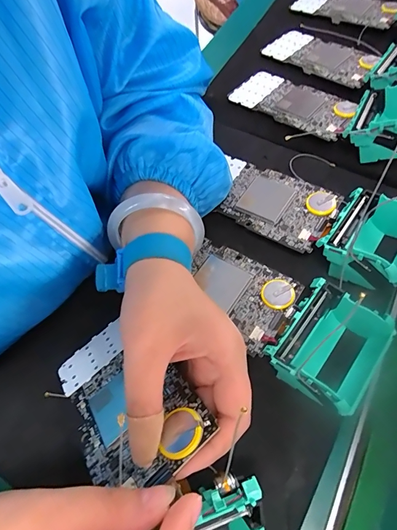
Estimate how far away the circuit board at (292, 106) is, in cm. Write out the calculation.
Opposite edges: (240, 85), (347, 125)
Actual size ~ 12.0 cm
Apparent size = sqrt((347 - 240)**2 + (125 - 85)**2) = 114 px
Focal length ~ 340 px
Depth = focal length * actual size / apparent size = 340 * 12.0 / 114 = 35.8 cm
